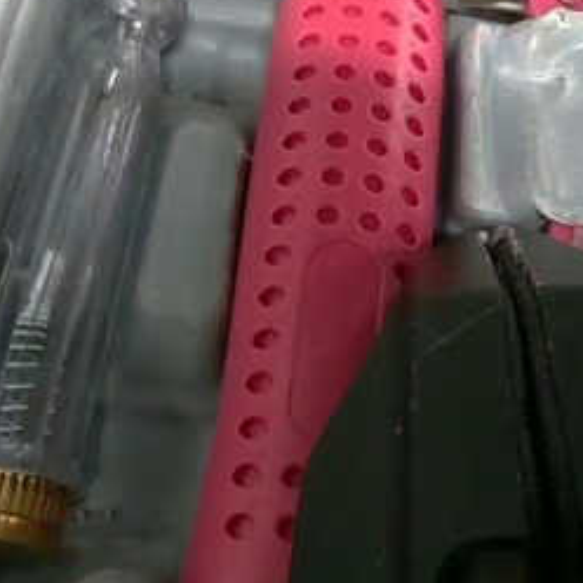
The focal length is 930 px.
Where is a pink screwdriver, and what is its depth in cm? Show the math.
Pixel: (339, 215)
Edge pixels: (251, 180), (434, 212)
Span in the image = √((434 - 251)² + (212 - 180)²) = 186 px
Physical span ≈ 2.0 cm
Distance = focal length · physical span / span in the image = 930 · 2.0 / 186 = 10.0 cm
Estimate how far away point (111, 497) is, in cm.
9.3
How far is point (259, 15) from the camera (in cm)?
12.0
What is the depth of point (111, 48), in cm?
10.9
